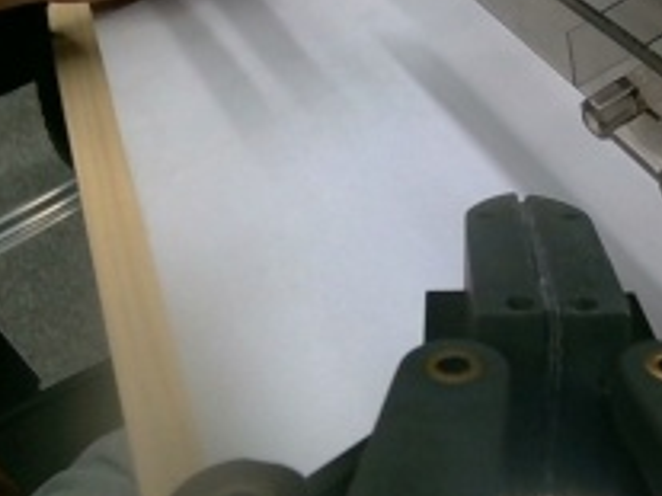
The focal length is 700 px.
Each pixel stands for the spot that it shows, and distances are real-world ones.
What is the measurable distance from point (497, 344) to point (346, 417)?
101mm

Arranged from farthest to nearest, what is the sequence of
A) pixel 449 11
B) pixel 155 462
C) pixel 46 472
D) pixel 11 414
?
pixel 11 414 > pixel 46 472 > pixel 449 11 > pixel 155 462

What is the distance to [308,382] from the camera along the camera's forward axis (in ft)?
0.59

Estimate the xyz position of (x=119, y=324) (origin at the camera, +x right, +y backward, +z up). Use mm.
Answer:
(-65, -237, -24)

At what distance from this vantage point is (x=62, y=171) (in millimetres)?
1444

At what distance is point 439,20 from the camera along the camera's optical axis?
0.25m

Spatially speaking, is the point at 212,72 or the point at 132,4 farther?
the point at 132,4

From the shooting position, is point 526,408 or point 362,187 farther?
point 362,187

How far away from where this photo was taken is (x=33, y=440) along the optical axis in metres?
0.44

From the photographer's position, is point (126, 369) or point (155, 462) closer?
point (155, 462)

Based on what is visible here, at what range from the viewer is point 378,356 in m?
0.18

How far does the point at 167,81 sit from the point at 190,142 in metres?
0.04

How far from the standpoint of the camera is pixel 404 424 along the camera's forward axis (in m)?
0.06

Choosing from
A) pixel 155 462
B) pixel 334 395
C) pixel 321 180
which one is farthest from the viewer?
pixel 321 180

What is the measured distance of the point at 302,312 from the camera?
7.65 inches

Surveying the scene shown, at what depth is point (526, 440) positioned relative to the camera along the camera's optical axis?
7.6 cm

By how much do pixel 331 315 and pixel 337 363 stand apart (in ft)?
0.05

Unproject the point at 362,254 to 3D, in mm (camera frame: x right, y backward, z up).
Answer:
(10, -198, -2)

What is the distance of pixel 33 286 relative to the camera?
1.28 m

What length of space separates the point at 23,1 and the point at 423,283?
23.2cm

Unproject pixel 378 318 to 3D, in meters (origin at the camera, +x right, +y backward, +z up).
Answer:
(0.013, -0.184, -0.018)

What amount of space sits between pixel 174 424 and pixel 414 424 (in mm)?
154

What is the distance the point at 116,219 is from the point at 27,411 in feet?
0.77
